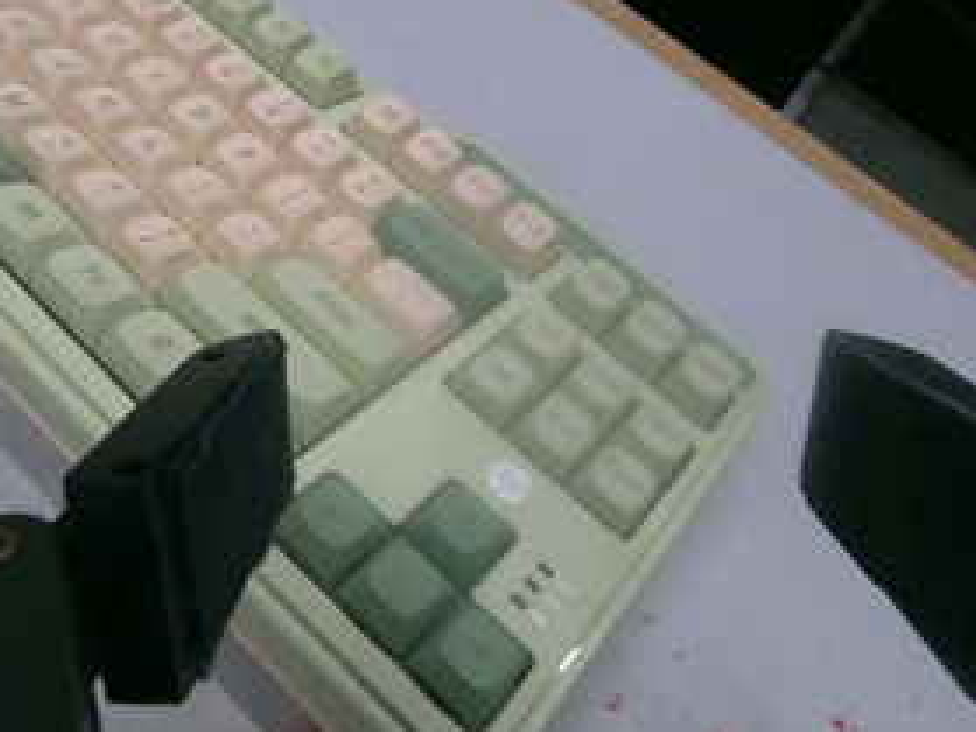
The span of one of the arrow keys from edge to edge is 17 mm.
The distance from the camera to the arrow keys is 147 mm.
